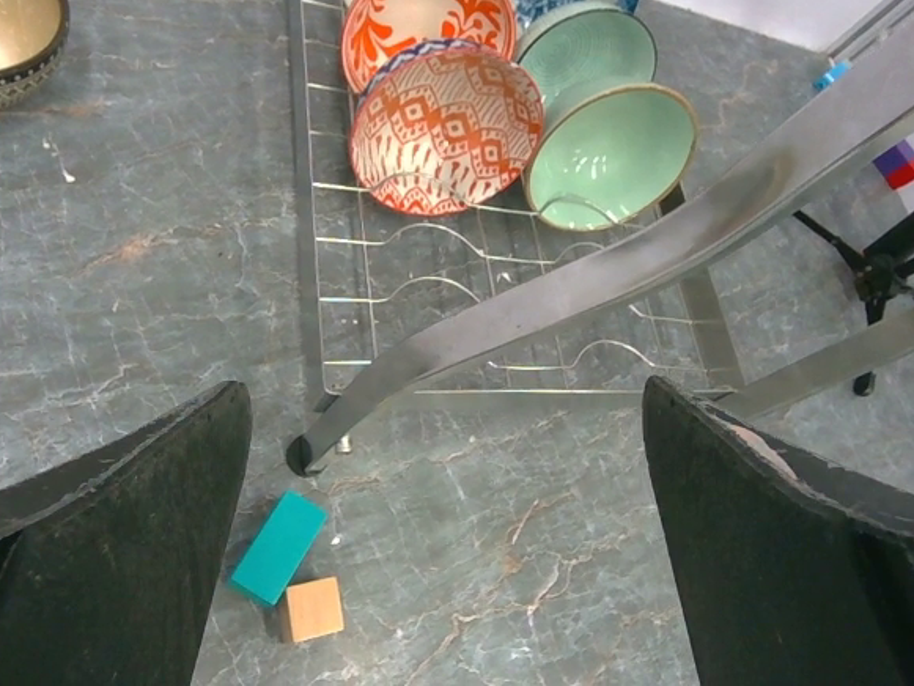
jaw tip to the pale green bowl at (615, 150) distance: 14.2 inches
the red-patterned bowl at (449, 118) depth along approach from fingertips: 11.4 inches
